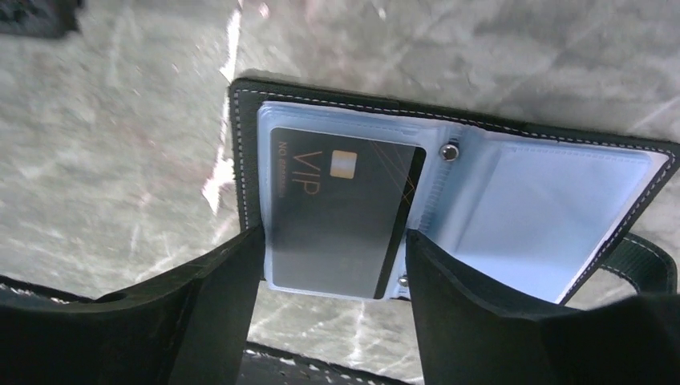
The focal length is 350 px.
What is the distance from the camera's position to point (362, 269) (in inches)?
6.21

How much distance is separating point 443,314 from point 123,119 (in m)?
0.14

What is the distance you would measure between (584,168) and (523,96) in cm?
3.4

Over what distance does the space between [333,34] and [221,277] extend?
3.29 inches

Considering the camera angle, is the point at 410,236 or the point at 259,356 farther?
the point at 259,356

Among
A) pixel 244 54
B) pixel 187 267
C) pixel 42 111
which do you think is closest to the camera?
pixel 187 267

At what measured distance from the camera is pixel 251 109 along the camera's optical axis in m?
0.12

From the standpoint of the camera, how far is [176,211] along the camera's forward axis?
0.16 m

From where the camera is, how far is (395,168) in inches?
4.99

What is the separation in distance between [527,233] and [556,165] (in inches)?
1.20

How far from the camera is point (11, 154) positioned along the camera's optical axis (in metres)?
0.15

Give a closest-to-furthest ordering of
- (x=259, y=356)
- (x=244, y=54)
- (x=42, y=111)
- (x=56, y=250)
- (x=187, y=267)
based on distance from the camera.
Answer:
(x=187, y=267) → (x=244, y=54) → (x=42, y=111) → (x=56, y=250) → (x=259, y=356)

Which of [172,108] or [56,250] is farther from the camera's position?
[56,250]

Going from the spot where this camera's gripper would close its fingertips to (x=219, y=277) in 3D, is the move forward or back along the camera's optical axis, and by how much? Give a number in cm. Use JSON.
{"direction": "back", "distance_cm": 4.5}

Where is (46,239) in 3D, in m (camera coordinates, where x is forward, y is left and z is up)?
(0.184, 0.161, -0.026)

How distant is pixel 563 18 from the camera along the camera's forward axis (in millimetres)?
101

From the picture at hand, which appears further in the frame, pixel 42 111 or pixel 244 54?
pixel 42 111

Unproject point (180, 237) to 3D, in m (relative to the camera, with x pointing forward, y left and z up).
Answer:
(0.173, 0.083, -0.023)

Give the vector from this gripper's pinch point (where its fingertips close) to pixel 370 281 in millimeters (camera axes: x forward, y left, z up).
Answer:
(13, -17, -24)

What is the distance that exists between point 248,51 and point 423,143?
2.65 inches

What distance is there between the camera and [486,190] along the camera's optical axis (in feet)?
0.41

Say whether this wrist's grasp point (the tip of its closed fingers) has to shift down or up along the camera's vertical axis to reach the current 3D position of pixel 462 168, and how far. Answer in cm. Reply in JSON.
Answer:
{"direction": "up", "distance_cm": 2.7}

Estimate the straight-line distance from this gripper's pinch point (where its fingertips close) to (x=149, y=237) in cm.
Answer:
9.7

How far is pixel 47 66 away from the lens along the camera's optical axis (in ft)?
0.41

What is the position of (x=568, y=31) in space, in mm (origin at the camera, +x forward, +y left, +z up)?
(103, -67, 48)

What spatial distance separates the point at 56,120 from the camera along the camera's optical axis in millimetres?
139

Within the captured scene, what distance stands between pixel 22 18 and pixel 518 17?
0.12 metres
